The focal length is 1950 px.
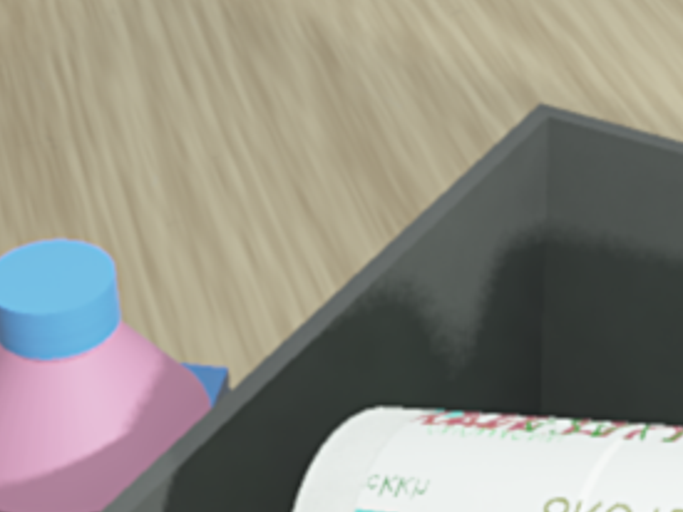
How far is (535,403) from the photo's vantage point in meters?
0.610

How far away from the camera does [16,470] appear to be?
1.485 ft

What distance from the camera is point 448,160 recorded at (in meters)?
0.767

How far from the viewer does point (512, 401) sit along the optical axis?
23.37 inches

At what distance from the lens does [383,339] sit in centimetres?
50.5

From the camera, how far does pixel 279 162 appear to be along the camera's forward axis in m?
0.770

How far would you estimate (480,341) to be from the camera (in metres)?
0.560
